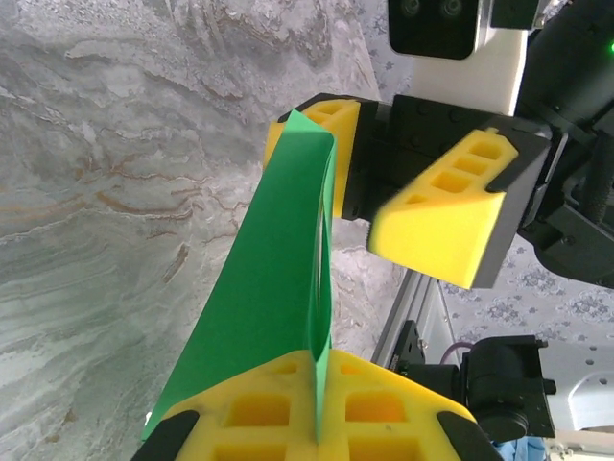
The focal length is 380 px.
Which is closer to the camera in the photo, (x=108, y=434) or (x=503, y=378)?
(x=108, y=434)

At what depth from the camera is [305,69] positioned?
358mm

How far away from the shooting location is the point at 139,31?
19.5cm

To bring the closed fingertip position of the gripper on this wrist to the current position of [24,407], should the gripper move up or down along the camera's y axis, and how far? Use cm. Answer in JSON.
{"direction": "down", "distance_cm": 2.5}

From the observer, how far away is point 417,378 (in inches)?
15.34

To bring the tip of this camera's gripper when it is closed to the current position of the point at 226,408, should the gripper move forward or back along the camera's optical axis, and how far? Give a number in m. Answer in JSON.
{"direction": "back", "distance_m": 0.029}

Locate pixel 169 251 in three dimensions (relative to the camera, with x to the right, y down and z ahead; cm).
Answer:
(-7.2, 1.0, 18.9)

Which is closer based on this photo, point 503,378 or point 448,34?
point 448,34

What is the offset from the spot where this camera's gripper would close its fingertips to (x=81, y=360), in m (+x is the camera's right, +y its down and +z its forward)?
(-0.090, 0.015, 0.051)

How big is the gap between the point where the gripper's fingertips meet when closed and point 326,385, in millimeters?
24

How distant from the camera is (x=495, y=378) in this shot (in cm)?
34.1

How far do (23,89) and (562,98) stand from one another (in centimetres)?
24.6

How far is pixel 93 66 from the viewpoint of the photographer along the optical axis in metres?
0.169

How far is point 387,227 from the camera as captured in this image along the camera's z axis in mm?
114

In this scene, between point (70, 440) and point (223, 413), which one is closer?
point (223, 413)

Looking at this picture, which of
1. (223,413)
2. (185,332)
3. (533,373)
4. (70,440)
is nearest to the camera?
(223,413)

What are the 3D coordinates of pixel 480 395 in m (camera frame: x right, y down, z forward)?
(0.152, 0.148, 0.338)

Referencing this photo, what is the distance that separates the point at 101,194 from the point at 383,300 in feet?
1.110

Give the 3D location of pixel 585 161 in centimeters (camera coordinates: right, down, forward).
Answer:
(14.4, -3.6, 19.6)

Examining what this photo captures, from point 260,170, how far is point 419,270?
17.2 centimetres

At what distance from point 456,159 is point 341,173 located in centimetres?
6.0

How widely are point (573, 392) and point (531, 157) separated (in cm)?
28.4

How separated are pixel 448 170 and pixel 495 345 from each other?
30.9cm

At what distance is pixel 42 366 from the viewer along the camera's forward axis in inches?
5.23

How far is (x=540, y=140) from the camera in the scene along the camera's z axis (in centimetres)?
13.5

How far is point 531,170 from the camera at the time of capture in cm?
12.7

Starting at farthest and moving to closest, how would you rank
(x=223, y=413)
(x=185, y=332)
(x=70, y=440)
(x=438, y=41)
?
(x=185, y=332) > (x=438, y=41) > (x=70, y=440) > (x=223, y=413)
